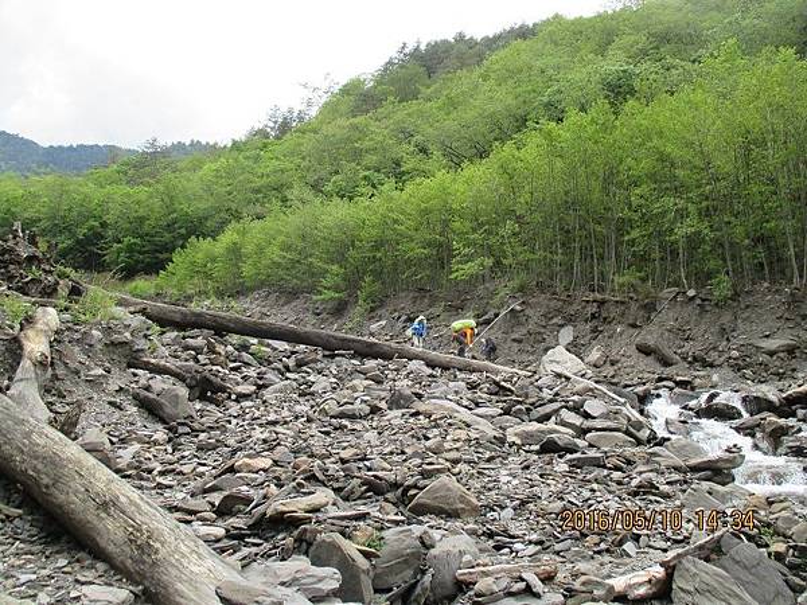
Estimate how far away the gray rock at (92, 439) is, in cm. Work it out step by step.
Edge pixels: (77, 440), (110, 441)
True size: about 35.3 cm
Size in the image = sqrt((110 - 77)^2 + (441 - 440)^2) = 33 px
Focal length: about 650 px
Distance = focal length * true size / size in the image = 650 * 35.3 / 33 = 695.3 cm
